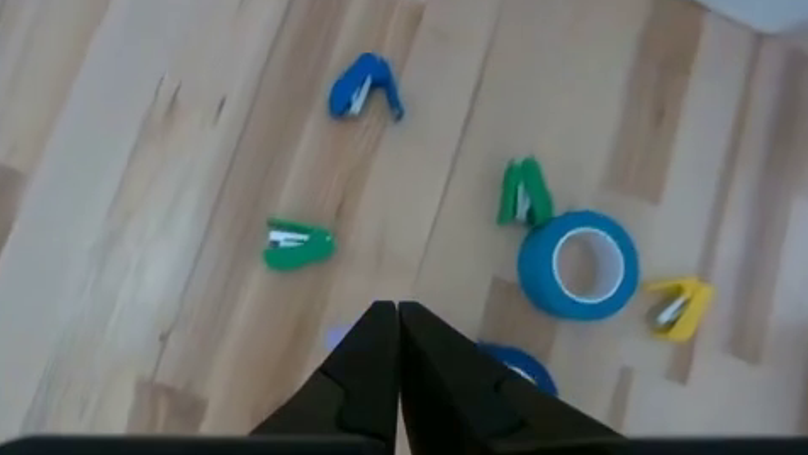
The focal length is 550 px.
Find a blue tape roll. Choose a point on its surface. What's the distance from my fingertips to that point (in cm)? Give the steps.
Where the fingertips would meet: at (399, 323), depth ~ 11.0 cm
Blue tape roll: at (588, 224), depth ~ 30.7 cm
Forward = object depth - fingertip depth = 30.7 - 11.0 = 19.7 cm
Right of the fingertips ~ 12.5 cm
Down from the fingertips ~ -2.1 cm
Total distance = sqrt(forward**2 + right**2 + down**2) = sqrt(19.7**2 + 12.5**2 + (-2.1)**2) = 23.4 cm
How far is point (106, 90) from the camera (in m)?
0.31
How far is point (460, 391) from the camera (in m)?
0.07
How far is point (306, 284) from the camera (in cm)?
31.0
